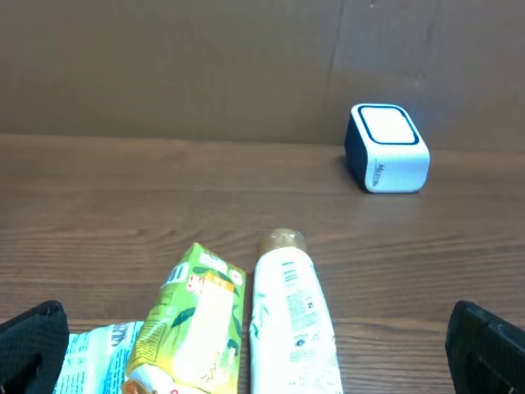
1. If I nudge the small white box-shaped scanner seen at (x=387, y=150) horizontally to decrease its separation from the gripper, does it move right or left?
Left.
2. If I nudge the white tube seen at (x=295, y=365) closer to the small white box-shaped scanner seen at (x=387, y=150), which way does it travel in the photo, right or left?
Right.
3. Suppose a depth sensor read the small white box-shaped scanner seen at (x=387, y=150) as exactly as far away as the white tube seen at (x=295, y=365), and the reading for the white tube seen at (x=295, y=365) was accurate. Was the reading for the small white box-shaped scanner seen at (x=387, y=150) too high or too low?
Too low.
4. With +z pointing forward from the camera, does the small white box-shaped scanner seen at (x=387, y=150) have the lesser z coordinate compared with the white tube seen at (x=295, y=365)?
No.
